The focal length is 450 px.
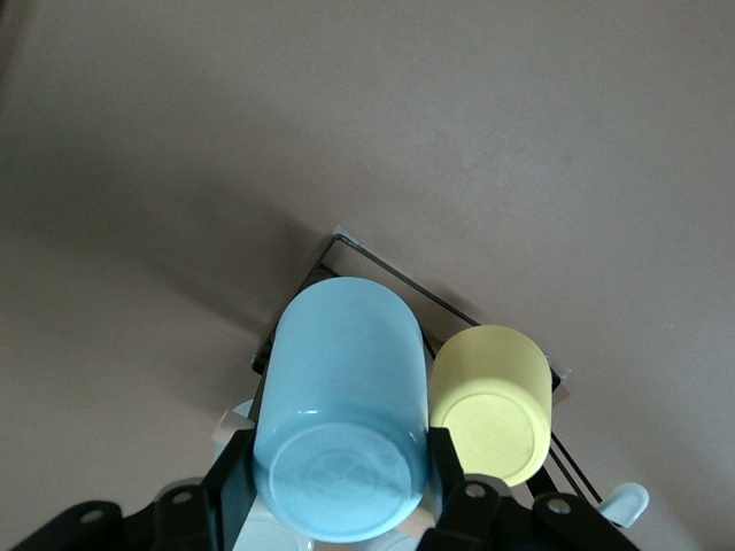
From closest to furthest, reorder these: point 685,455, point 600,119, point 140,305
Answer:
point 600,119
point 140,305
point 685,455

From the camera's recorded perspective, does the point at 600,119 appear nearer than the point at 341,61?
No

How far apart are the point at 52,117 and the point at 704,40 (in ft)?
1.496

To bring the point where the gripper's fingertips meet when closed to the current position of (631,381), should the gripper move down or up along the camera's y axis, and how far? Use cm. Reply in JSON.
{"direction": "down", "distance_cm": 2.9}

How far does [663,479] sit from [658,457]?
0.093 feet

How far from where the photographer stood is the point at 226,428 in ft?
0.919

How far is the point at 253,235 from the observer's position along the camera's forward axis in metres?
0.336

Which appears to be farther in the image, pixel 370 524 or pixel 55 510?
pixel 55 510

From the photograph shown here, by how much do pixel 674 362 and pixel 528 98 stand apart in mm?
268

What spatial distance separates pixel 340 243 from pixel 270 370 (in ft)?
0.609

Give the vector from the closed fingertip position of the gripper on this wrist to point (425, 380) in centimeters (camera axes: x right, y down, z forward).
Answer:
(3.1, -2.4, 0.5)

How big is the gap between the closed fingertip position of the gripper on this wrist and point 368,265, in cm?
19.6

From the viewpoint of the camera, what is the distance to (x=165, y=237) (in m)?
0.333

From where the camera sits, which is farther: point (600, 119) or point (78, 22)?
point (600, 119)

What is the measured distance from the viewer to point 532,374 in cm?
25.1

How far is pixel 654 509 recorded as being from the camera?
1.460ft

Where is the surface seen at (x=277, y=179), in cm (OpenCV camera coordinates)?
(-6.8, -7.4, 32.4)

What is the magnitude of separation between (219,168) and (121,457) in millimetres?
271

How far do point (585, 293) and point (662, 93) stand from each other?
158 millimetres

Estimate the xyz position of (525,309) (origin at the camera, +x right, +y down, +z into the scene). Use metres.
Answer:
(0.128, 0.024, 0.369)

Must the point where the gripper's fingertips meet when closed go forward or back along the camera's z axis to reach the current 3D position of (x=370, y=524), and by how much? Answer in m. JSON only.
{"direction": "back", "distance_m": 0.026}

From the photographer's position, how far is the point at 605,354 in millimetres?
386

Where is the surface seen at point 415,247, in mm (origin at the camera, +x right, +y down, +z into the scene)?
(34, -26, 346)

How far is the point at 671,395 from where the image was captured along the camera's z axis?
404 millimetres

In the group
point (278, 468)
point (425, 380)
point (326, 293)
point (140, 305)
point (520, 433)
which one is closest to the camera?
point (278, 468)

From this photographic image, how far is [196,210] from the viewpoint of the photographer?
328mm

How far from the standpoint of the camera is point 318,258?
345mm
